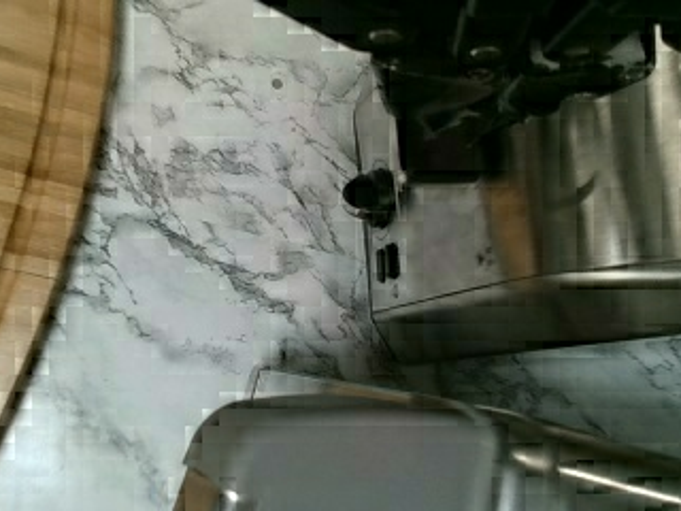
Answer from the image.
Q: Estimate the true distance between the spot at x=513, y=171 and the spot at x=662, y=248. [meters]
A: About 0.049m.
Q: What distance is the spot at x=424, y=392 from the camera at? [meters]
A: About 0.356m.
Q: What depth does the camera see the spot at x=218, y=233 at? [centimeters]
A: About 34.1cm.
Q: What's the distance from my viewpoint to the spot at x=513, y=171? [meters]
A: About 0.209m.
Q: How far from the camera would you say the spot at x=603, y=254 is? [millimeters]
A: About 194mm.
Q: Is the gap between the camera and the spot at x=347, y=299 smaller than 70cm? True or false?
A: True.
